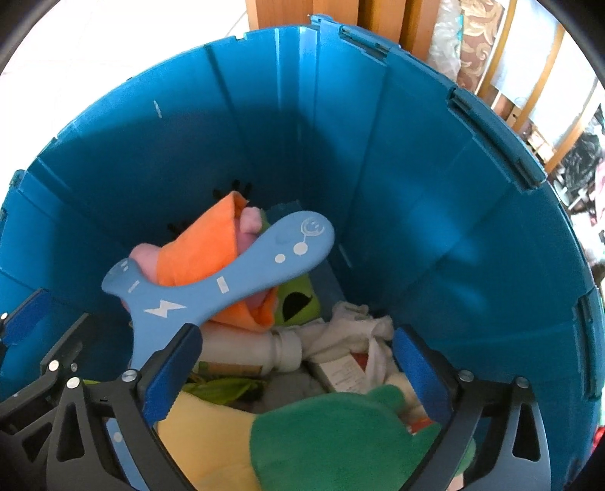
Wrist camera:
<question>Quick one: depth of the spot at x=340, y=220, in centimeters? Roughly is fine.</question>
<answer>27</answer>
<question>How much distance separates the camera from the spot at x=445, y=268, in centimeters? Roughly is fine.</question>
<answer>13</answer>
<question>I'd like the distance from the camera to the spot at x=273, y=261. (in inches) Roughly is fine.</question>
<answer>7</answer>
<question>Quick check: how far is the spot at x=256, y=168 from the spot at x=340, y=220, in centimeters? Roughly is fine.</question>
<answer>14</answer>
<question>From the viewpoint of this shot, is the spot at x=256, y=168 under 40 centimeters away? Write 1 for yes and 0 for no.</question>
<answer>1</answer>
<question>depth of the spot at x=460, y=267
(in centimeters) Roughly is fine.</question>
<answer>12</answer>
